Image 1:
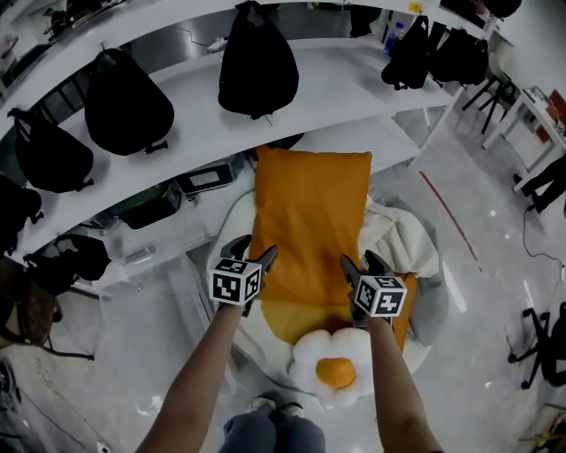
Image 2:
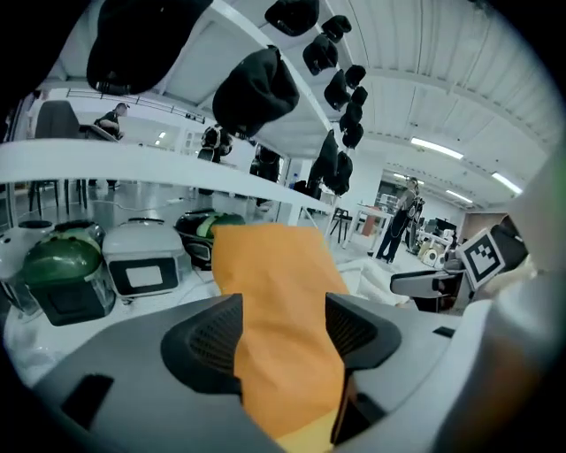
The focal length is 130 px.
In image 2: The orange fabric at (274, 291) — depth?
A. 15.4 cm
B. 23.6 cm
B
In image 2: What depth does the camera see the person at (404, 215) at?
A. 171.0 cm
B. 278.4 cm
A
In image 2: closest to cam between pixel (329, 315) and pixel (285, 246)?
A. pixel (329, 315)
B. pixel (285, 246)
A
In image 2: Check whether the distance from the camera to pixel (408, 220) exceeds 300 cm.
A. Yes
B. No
B
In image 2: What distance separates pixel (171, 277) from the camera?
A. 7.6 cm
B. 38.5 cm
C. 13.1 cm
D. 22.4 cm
B
